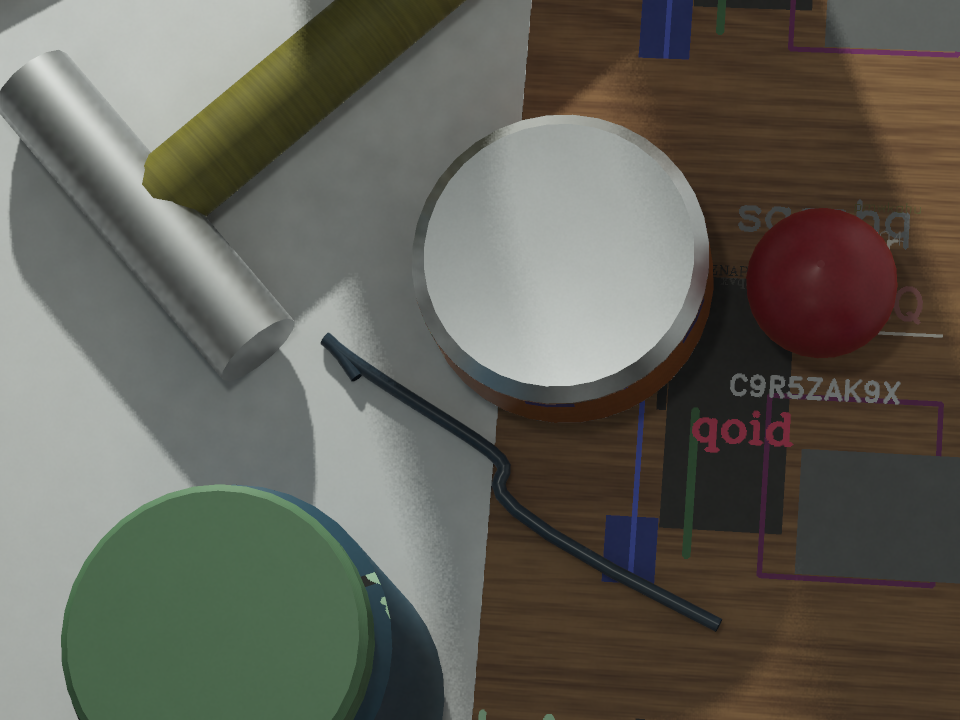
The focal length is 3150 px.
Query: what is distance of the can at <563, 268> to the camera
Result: The can at <563, 268> sits about 890 mm away.
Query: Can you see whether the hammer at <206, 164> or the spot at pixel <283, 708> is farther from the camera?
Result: The hammer at <206, 164> is more distant.
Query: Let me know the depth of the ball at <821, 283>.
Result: The ball at <821, 283> sits about 874 mm away.
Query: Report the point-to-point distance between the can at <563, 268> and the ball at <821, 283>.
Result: Somewhere around 73 mm.
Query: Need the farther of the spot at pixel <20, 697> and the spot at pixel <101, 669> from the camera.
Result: The spot at pixel <20, 697>, I'd say.
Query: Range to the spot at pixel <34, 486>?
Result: It's 930 mm away.
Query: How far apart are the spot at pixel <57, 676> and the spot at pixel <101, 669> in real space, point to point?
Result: They're about 139 mm apart.
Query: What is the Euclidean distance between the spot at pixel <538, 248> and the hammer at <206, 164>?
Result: They're about 104 mm apart.
